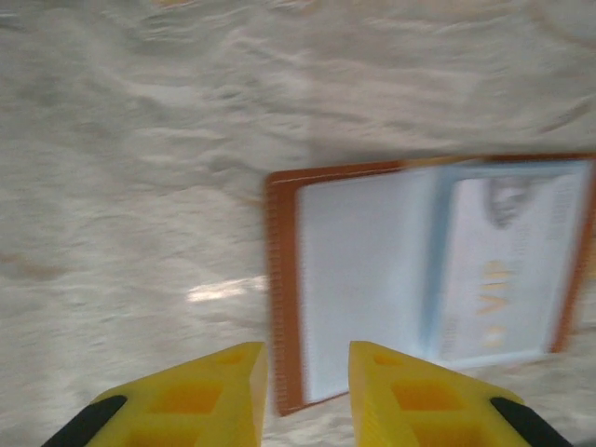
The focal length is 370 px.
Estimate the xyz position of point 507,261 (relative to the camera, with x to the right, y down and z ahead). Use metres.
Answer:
(0.090, 0.016, 0.159)

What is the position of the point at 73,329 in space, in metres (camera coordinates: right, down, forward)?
(-0.100, 0.046, 0.158)

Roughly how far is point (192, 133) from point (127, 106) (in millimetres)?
25

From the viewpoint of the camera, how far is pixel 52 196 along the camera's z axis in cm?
13.9

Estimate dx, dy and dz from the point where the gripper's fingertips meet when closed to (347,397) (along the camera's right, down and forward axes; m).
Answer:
(0.022, 0.055, 0.097)

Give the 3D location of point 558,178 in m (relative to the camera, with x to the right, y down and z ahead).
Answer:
(0.115, -0.021, 0.163)

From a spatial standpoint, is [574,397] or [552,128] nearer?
[552,128]

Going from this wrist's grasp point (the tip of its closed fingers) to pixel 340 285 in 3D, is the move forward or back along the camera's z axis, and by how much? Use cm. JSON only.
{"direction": "forward", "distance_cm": 6.3}

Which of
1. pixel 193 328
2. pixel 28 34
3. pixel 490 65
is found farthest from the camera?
pixel 193 328

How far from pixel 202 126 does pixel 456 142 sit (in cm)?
10.4

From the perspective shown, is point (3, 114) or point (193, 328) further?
point (193, 328)

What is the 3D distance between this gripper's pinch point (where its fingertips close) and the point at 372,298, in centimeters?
7.1

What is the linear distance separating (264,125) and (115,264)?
0.276ft

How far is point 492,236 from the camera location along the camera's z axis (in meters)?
0.154

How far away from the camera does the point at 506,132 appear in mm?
154

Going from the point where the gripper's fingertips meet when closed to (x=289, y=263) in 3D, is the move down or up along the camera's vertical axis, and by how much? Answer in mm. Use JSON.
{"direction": "up", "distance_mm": 18}

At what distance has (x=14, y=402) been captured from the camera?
0.166m

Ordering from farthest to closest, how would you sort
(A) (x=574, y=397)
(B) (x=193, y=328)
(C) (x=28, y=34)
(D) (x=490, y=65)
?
(A) (x=574, y=397)
(B) (x=193, y=328)
(D) (x=490, y=65)
(C) (x=28, y=34)

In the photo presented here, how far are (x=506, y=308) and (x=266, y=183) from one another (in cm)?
12.2

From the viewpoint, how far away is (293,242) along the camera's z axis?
154mm

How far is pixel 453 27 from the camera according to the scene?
138mm

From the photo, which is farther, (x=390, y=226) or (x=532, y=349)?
(x=532, y=349)

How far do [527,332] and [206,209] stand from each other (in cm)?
16.1

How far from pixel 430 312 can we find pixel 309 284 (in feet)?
0.185

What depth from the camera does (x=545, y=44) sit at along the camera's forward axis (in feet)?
0.472

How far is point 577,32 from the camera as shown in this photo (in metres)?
0.144

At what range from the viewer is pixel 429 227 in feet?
0.492
